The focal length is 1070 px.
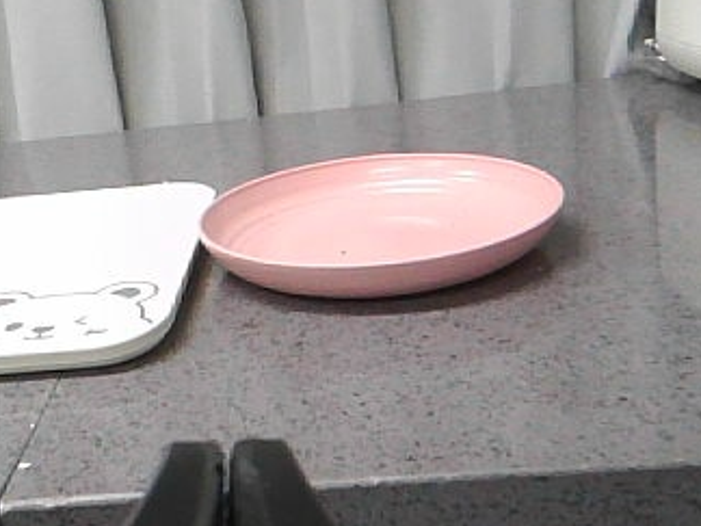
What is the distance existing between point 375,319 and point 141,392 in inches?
4.71

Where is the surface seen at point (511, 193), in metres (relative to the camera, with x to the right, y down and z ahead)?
(0.089, -0.039, 0.615)

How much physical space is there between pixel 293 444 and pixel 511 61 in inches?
25.46

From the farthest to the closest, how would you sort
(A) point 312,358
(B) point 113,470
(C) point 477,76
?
(C) point 477,76 → (A) point 312,358 → (B) point 113,470

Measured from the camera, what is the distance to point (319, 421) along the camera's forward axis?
42.4cm

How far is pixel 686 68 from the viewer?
2.852ft

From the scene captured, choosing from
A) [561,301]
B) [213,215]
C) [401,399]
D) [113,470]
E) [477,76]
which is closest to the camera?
[113,470]

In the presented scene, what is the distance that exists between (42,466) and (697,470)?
0.237 m

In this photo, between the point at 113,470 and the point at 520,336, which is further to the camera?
the point at 520,336

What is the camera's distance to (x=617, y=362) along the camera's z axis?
1.492 feet

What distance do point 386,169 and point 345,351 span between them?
0.221 meters

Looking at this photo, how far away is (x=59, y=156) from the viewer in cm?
90.5

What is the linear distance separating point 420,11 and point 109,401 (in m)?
0.620

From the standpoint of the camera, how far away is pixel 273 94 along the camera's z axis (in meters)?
0.992

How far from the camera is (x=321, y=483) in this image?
0.383 meters

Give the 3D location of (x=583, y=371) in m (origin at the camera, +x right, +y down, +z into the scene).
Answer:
(0.093, 0.044, 0.451)

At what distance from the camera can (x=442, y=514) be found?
38.7 centimetres

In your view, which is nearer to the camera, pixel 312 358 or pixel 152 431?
pixel 152 431

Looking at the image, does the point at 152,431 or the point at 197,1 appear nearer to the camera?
the point at 152,431

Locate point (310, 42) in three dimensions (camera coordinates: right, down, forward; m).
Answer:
(-0.037, -0.202, 0.980)

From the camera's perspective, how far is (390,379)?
454 mm

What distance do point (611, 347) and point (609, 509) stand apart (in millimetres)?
96

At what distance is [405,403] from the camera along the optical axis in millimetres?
433
